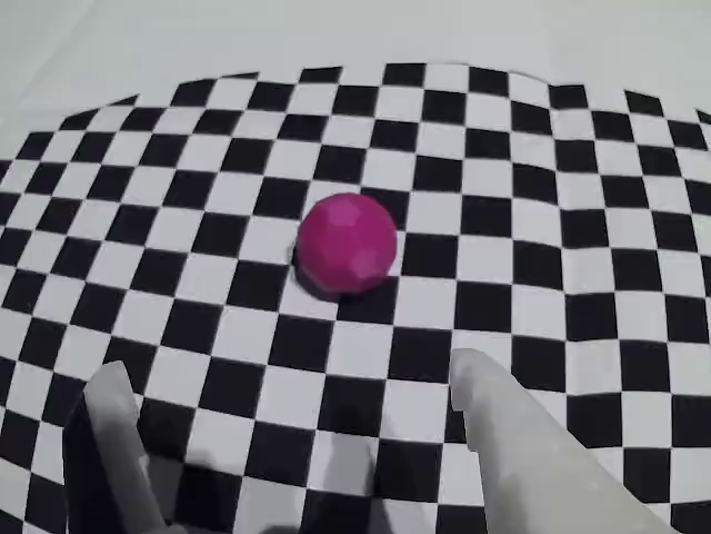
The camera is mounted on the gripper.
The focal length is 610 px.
depth reading for the spot at pixel column 569, row 487:
0.073 meters
the spot at pixel column 348, row 269 distance from viewpoint:
0.192 meters
the spot at pixel column 480, row 386 / the spot at pixel column 538, row 56 distance:
0.240 meters
range to the spot at pixel column 237, row 443:
0.180 meters
camera-nearest of the spot at pixel column 480, row 386 and the spot at pixel column 538, row 56:
The spot at pixel column 480, row 386
depth at the spot at pixel column 348, row 97:
0.271 meters
